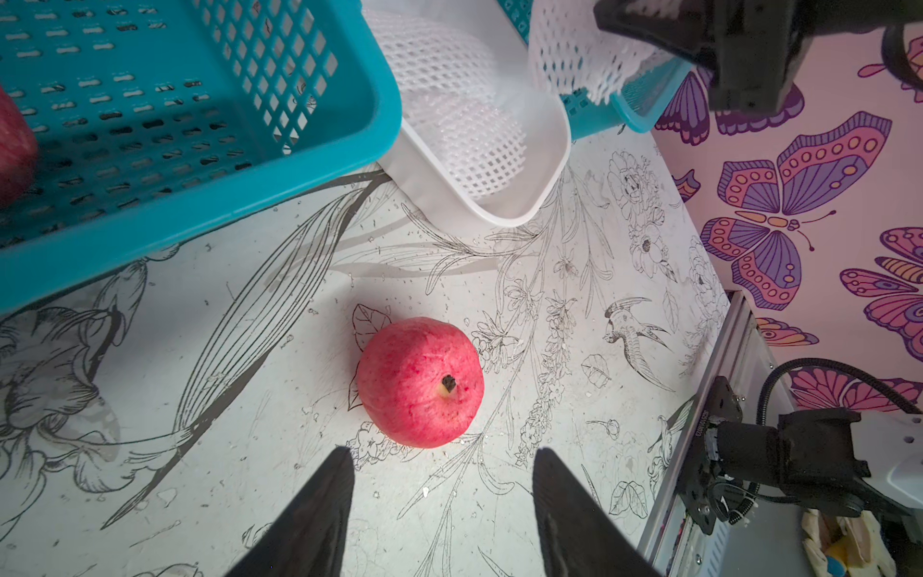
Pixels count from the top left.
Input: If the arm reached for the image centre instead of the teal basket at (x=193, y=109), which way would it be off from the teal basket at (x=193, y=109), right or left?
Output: right
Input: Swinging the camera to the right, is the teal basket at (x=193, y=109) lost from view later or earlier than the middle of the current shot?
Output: earlier
